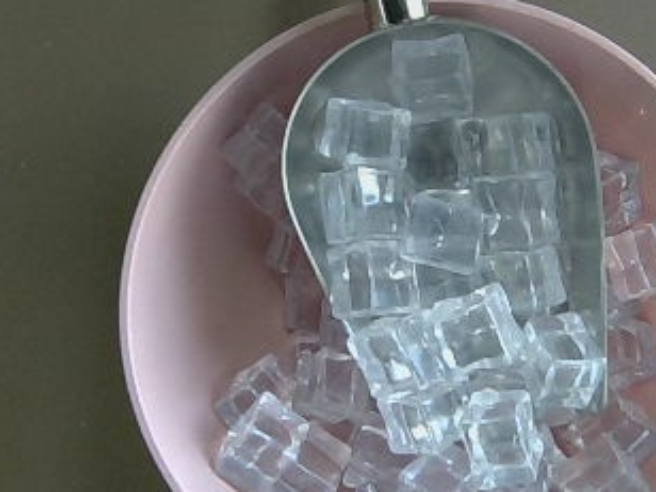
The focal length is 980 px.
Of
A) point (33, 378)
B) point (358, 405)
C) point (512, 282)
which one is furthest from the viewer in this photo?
point (33, 378)

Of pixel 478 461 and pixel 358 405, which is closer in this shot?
pixel 478 461

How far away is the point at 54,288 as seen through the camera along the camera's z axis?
1.354 feet

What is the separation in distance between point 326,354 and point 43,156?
15.5cm

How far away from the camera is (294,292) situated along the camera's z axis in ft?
1.255

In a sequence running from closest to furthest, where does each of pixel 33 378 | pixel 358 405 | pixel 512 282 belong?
pixel 512 282
pixel 358 405
pixel 33 378

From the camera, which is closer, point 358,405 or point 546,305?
point 546,305

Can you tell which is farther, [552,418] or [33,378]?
[33,378]

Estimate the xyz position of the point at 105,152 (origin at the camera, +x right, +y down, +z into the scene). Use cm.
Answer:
(-9.1, -3.9, 41.3)

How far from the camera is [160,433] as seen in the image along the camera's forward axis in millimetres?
313

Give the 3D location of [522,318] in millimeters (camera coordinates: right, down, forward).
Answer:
(62, 23, 311)

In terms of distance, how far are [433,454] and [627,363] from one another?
8.4cm

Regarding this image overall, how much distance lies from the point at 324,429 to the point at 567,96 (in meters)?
0.138

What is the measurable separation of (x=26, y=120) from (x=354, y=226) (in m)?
0.173

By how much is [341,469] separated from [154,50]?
0.190m

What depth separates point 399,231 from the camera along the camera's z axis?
313 millimetres

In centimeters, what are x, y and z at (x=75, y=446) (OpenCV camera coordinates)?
(-10.1, 8.0, 40.9)

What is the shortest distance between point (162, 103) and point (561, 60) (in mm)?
173

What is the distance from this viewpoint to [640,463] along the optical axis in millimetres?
323

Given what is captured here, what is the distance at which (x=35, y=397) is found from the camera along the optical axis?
411mm

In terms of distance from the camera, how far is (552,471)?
1.063 ft

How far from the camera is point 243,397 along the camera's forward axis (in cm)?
34.9

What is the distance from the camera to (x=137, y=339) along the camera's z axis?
1.030 feet
